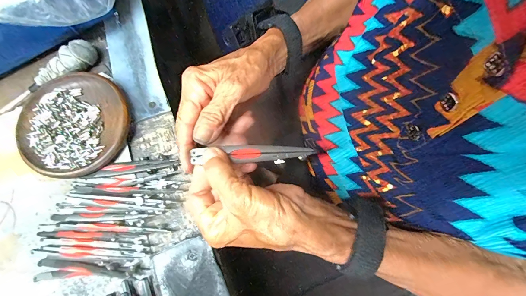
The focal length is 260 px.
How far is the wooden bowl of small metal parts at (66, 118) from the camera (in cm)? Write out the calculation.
Edge pixels: (16, 125), (130, 125)
Actual size across the line of sight ≈ 12.3 cm
Apparent size = 130 - 16 = 114 px
Distance = focal length × actual size / apparent size = 260 × 12.3 / 114 = 28.1 cm
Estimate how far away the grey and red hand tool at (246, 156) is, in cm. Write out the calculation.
Edge pixels: (190, 155), (316, 151)
Actual size across the line of sight ≈ 10.8 cm
Apparent size = √((316 - 190)² + (155 - 151)²) = 126 px
Distance = focal length × actual size / apparent size = 260 × 10.8 / 126 = 22.3 cm
